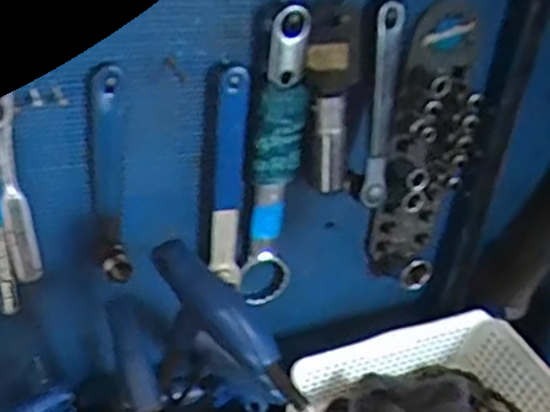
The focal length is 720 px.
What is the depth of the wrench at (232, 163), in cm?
56.8
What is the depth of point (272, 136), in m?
0.569
